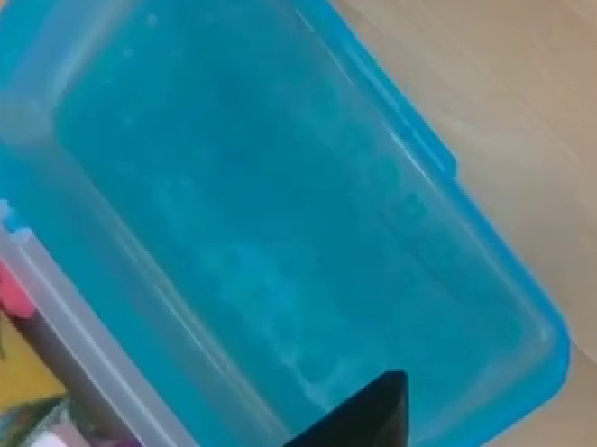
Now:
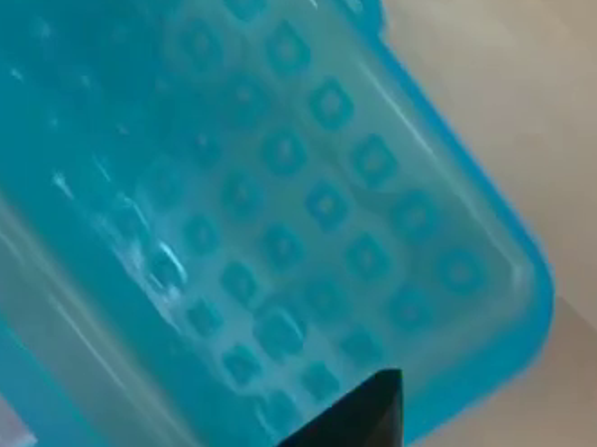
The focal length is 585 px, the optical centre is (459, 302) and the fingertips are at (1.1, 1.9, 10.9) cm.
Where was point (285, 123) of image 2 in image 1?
[379, 222]
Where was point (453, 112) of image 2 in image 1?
[496, 213]
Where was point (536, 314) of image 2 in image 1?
[557, 360]
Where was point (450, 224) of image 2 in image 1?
[493, 292]
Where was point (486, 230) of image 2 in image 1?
[520, 298]
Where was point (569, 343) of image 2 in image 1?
[582, 385]
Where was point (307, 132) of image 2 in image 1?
[394, 228]
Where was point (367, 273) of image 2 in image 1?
[433, 325]
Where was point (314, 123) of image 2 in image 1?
[399, 222]
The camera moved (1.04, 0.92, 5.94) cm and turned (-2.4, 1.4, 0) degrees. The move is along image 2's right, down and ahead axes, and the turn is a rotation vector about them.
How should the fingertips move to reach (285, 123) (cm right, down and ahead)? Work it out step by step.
In image 1: (379, 222)
Lens distortion: small
With the camera's turn undone = (379, 222) rotated by (2.4, -1.4, 0) degrees = (364, 197)
Shift in x = 364 - 285 = 79 px
Pixels from centre = 364 - 459 = -95 px
Depth = (focal length · move right - pixels from centre · move ahead) / shift = (585 · 1.04 - (-95) · 5.94) / 79 = (608.4 - (-564.3)) / 79 = 1172.7 / 79 = 14.8 cm
Right of the camera = (x - centre x) · depth / focal length = (285 - 459) · 14.8 / 585 = -4.4 cm
Down from the camera = (y - centre y) · depth / focal length = (123 - 302) · 14.8 / 585 = -4.5 cm
From the fingertips = (right, down, depth) - fingertips = (-4.4, -4.5, 14.8) - (1.1, 1.9, 10.9) = (-5.5, -6.4, 3.9) cm
If I closed now, would that point be between the fingertips? no
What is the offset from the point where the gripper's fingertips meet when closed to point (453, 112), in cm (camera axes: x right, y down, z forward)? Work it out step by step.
In image 1: (496, 213)
Lens distortion: small
With the camera's turn undone = (496, 213) rotated by (2.4, -1.4, 0) degrees = (482, 188)
Shift in y = 188 - 112 = 76 px
Pixels from centre = 188 - 302 = -114 px
Depth = (focal length · move down - pixels from centre · move ahead) / shift = (585 · 0.92 - (-114) · 5.94) / 76 = (538.2 - (-677.16)) / 76 = 1215.36 / 76 = 16.0 cm
Right of the camera = (x - centre x) · depth / focal length = (453 - 459) · 16.0 / 585 = -0.2 cm
Down from the camera = (y - centre y) · depth / focal length = (112 - 302) · 16.0 / 585 = -5.2 cm
From the fingertips = (right, down, depth) - fingertips = (-0.2, -5.2, 16.0) - (1.1, 1.9, 10.9) = (-1.3, -7.1, 5.1) cm
If I closed now, would that point be between the fingertips? no
